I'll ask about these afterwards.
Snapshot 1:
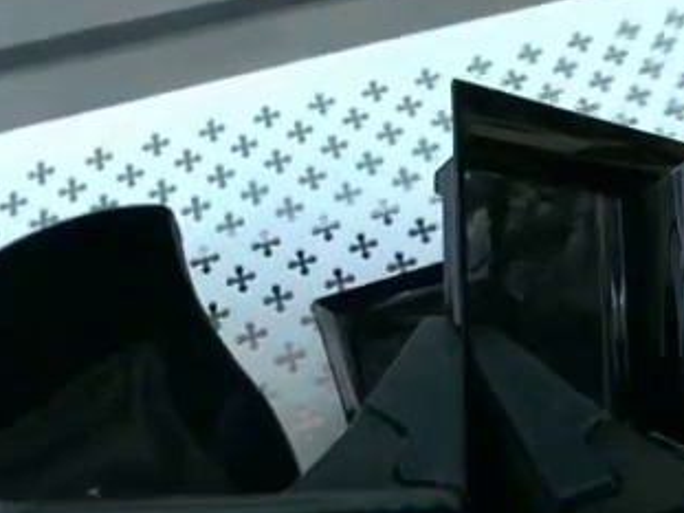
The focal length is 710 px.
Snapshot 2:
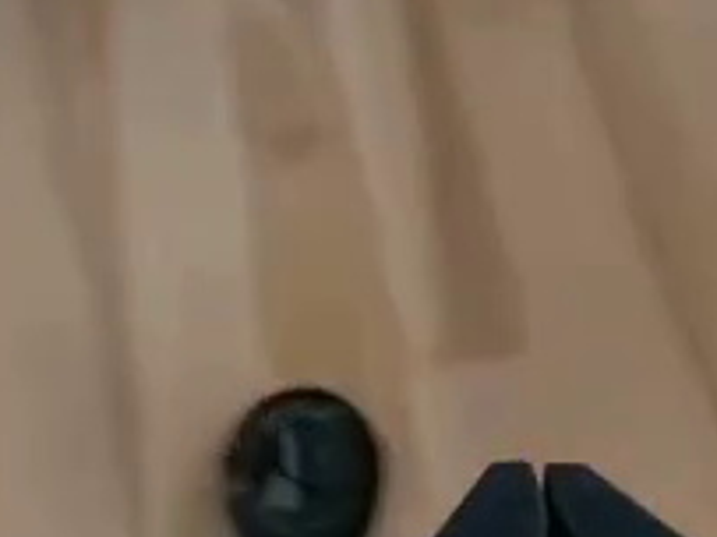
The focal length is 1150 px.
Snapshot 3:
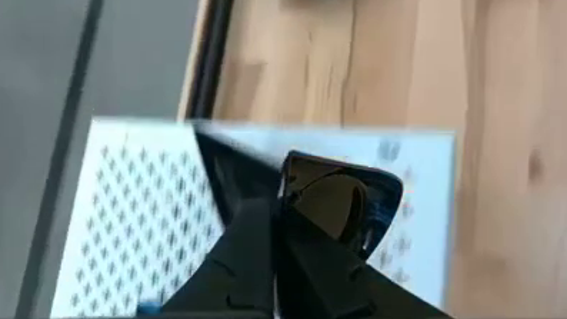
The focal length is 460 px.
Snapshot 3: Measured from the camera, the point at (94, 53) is 68 inches away.
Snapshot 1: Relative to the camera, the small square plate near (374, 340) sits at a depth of 6 inches.
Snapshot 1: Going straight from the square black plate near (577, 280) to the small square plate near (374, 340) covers 2 inches.
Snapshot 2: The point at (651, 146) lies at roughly 17 inches from the camera.
